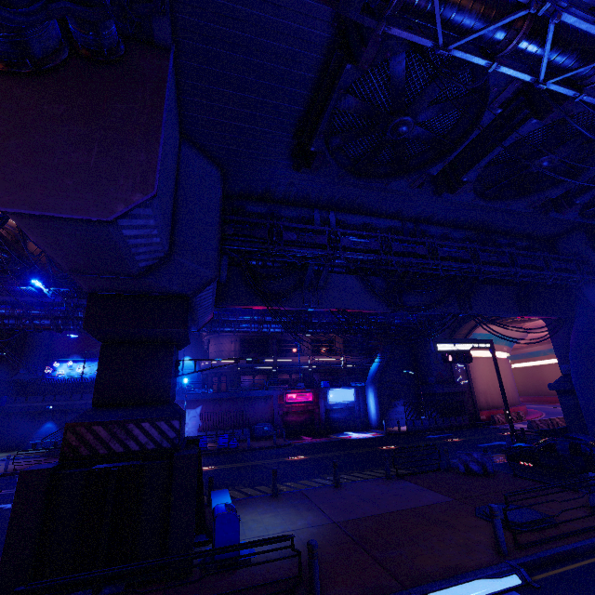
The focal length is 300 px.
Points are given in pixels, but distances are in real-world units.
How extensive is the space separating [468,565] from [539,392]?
74347 millimetres

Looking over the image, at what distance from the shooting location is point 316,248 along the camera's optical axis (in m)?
12.4

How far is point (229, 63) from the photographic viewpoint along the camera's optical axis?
317 inches

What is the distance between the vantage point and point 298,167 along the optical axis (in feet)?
34.2

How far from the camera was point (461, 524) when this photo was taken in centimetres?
923

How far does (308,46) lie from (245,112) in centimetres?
265

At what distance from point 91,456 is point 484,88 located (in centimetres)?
1467

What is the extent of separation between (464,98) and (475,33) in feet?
12.2

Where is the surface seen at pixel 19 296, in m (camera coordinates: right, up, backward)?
(-21.59, 0.11, -23.06)

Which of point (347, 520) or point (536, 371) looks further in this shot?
point (536, 371)

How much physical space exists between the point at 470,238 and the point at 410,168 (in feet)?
29.3

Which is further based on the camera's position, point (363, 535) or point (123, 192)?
point (363, 535)

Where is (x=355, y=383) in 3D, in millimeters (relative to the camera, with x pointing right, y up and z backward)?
(7080, -10479, -36250)

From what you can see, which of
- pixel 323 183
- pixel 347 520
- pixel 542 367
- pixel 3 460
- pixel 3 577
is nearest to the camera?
pixel 3 577

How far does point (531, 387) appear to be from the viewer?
64812 mm

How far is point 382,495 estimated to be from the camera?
12.1 meters

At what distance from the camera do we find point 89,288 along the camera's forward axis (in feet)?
29.2

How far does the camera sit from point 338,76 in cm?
739

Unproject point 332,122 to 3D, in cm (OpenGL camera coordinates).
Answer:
(109, 547, -929)

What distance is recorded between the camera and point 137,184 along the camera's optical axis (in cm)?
598

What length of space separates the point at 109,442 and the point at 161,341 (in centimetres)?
307

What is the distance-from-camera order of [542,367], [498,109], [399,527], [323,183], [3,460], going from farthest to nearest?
[542,367] > [3,460] > [323,183] > [399,527] > [498,109]

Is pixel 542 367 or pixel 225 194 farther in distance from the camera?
pixel 542 367
